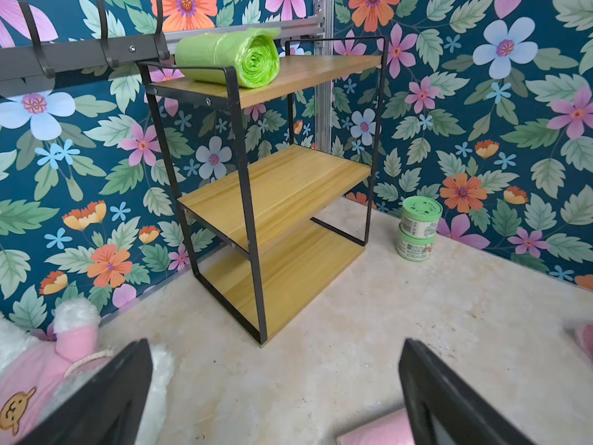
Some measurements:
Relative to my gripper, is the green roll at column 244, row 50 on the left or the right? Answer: Horizontally, the green roll at column 244, row 50 is offset from the gripper to the left.
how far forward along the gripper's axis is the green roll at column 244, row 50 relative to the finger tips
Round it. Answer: Measured along the approach axis, the fingertips are short of the green roll at column 244, row 50 by 9 inches.
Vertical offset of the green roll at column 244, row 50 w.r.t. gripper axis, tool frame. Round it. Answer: Aligning the fingers with the green roll at column 244, row 50, as seen in the wrist camera, takes a vertical move of 3 inches up.
